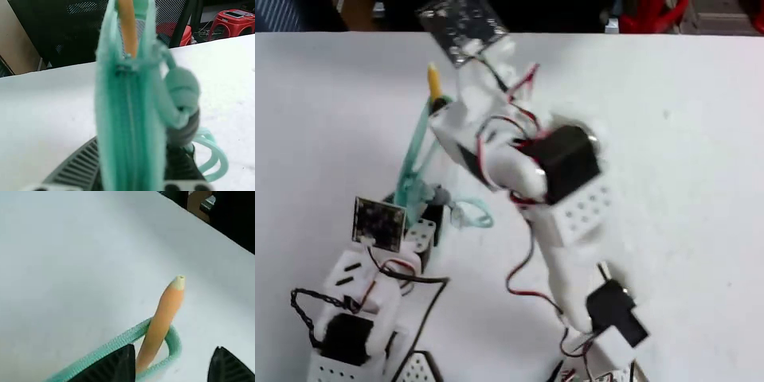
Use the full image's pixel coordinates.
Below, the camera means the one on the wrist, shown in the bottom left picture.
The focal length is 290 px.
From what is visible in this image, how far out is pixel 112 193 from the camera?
0.536 metres

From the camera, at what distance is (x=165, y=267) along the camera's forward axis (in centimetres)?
45.0

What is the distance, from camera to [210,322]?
398 millimetres

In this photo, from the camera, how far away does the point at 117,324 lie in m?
0.398

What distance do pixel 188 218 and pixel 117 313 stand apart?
0.718 ft

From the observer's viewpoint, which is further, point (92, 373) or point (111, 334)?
point (111, 334)

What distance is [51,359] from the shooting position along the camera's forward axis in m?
0.373

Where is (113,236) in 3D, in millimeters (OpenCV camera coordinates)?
(-23, -81, 483)

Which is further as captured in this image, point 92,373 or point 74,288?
point 74,288

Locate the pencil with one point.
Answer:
[160,320]

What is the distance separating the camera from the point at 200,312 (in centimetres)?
40.7

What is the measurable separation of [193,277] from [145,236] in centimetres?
10.7

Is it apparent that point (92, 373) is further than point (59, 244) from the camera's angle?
No

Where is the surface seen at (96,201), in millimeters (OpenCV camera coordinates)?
(-53, -147, 525)

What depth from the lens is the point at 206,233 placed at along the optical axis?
1.598 ft

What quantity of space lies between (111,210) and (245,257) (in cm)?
23.8

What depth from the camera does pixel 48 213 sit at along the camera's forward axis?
1.669 feet

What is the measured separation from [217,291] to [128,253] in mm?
151
